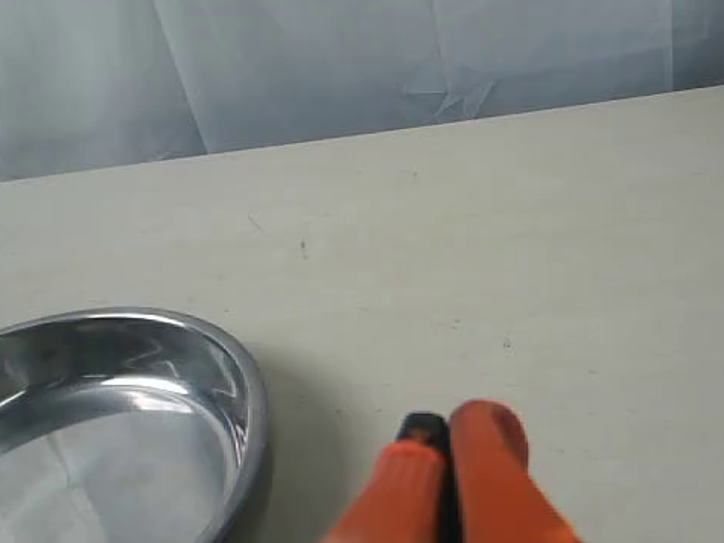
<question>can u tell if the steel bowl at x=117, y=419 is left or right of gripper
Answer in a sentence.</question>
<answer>Relative to my fingers, the steel bowl at x=117, y=419 is on my left.</answer>
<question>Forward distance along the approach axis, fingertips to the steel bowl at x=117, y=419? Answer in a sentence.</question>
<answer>Counting only the direction the gripper points, the steel bowl at x=117, y=419 is ahead of the jaw tips by 24.4cm.</answer>
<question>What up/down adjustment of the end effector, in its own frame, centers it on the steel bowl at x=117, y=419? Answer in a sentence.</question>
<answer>For the arm to point straight at the steel bowl at x=117, y=419, its up/down shift in the gripper frame is 14.2cm down.</answer>
